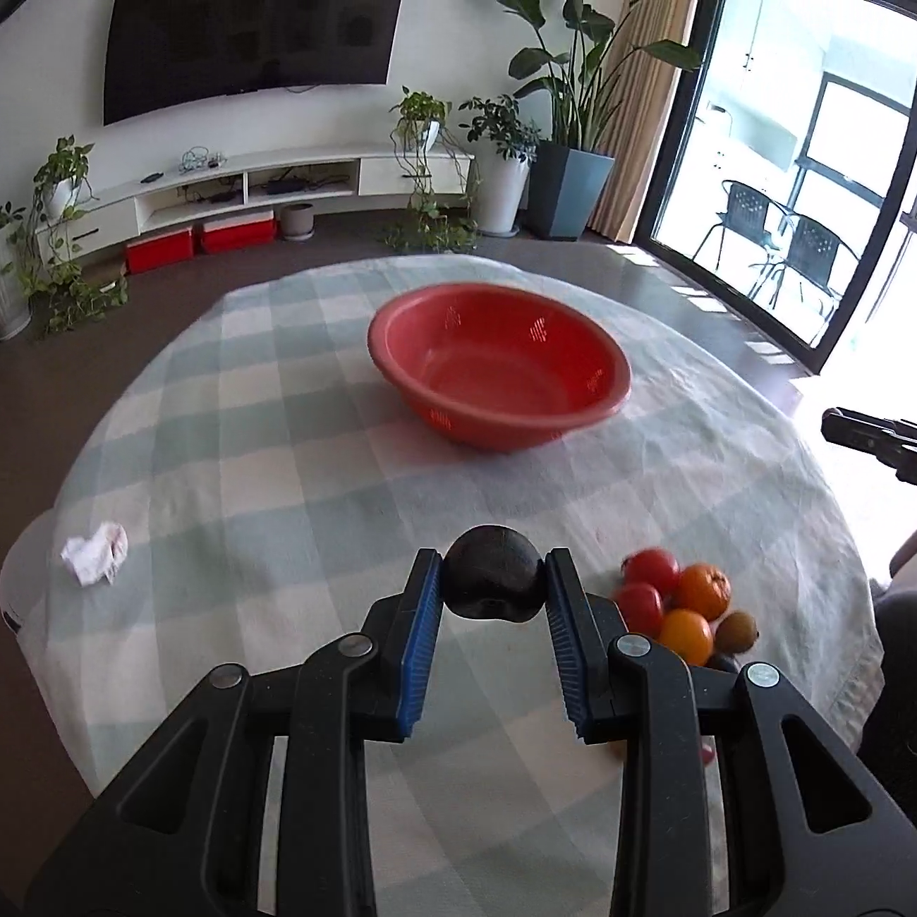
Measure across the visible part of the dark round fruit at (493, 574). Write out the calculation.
True size ≈ 2.6 cm
Edge pixels: (493, 525), (493, 618)
Size in the image = 618 - 525 = 93 px
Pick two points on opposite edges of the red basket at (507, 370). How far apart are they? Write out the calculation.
True size ≈ 18.5 cm
Edge pixels: (368, 339), (626, 396)
Size in the image = √((626 - 368)² + (396 - 339)²) = 264 px
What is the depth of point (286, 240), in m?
1.702
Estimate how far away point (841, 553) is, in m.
0.298
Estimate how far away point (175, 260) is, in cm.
144.7
